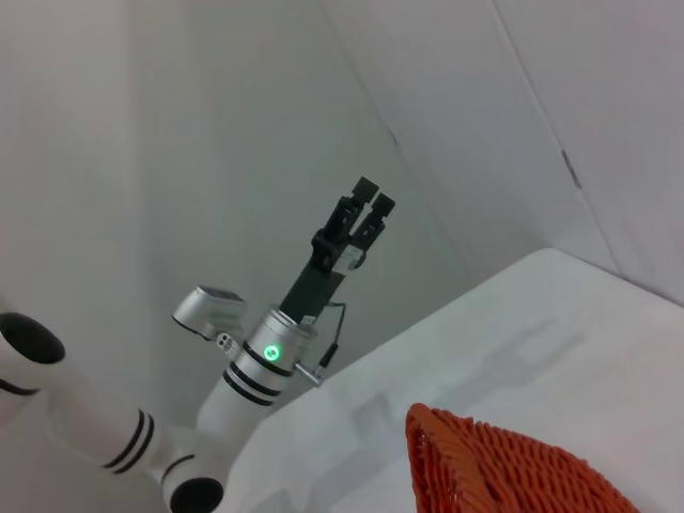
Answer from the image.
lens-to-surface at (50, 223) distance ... 123 cm
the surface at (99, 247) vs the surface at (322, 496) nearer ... the surface at (322, 496)
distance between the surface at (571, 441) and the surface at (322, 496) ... 26 cm
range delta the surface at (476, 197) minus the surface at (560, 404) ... 42 cm
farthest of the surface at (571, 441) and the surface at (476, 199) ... the surface at (476, 199)
